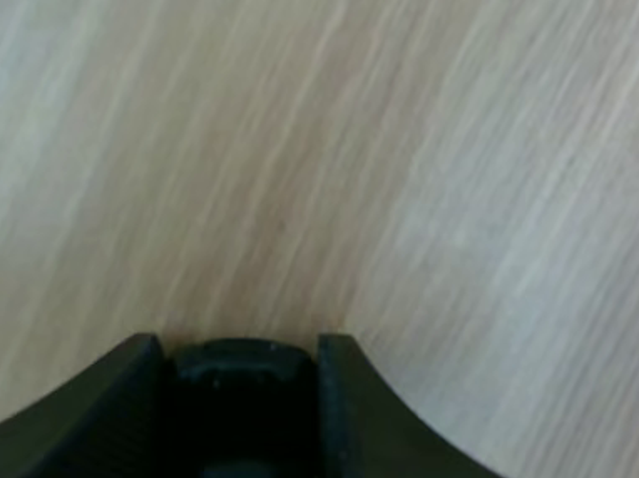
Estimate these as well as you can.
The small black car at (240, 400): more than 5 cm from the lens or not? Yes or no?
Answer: yes
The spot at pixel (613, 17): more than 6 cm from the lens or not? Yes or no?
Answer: yes
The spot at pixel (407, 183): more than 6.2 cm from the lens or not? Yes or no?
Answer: yes
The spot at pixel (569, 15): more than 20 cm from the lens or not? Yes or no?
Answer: no
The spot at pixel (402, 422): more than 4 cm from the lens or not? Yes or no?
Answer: yes
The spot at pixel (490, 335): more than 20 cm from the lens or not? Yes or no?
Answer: no
